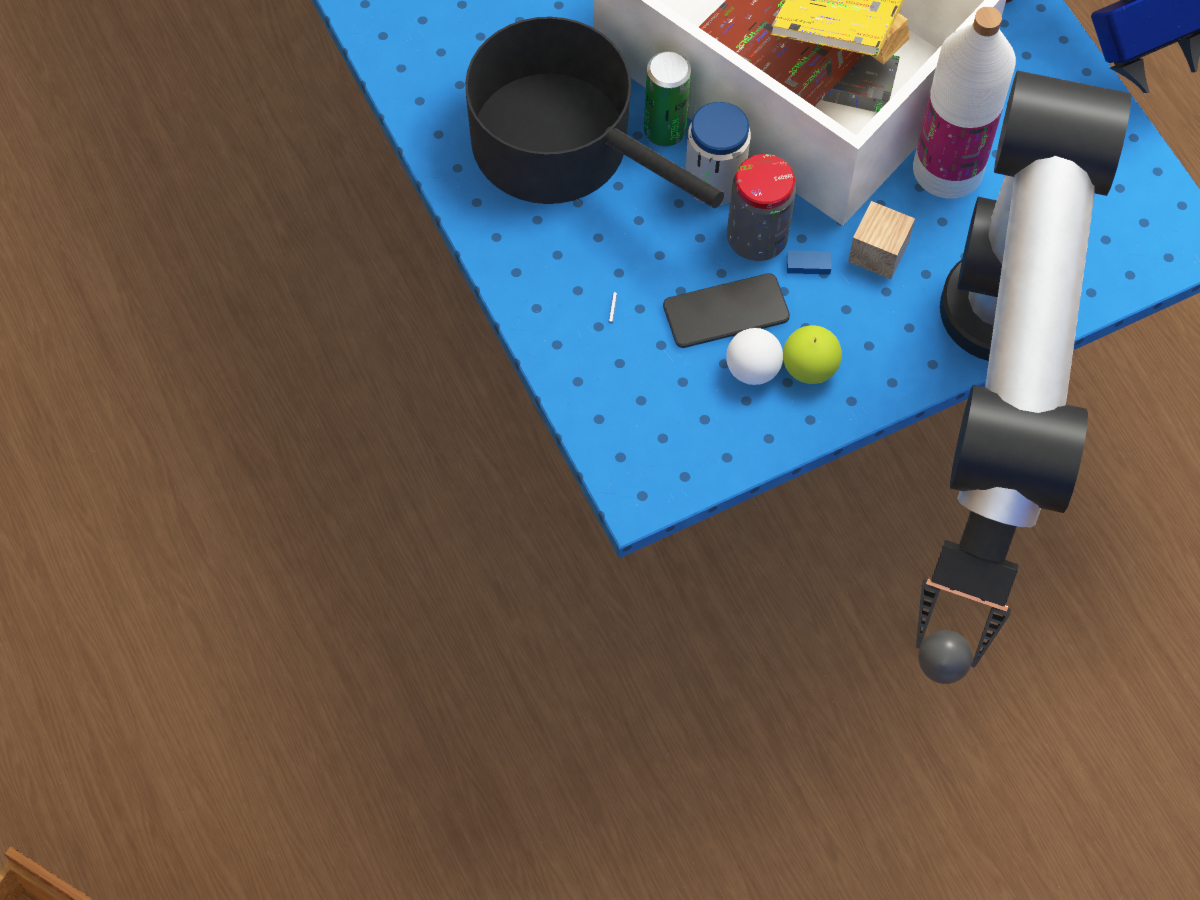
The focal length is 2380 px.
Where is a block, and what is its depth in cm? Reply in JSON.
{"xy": [808, 262], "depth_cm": 288.1}
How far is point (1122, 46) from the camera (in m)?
2.842
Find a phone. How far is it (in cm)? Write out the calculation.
Position in the image: (725, 310)
Endpoints: (669, 324), (783, 296)
Size in pixels = √((783 − 669)² + (324 − 296)²) = 117 px
True size ≈ 14.2 cm
Distance from the camera = focal length × true size / size in pixels = 2380 × 14.2 / 117 = 288.9 cm
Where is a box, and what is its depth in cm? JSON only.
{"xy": [866, 84], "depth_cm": 297.4}
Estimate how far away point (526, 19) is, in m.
2.909
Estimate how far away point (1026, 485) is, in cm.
240.5
